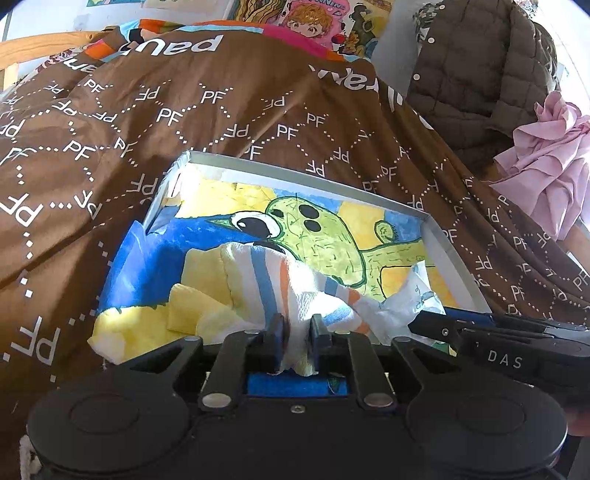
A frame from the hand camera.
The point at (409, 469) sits 0.037 meters from the camera.
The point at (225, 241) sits 0.246 meters from the camera.
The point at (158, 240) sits 0.199 meters from the camera.
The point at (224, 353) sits 0.083 meters from the camera.
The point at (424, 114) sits 0.620 meters from the camera.
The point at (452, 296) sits 0.310 meters from the camera.
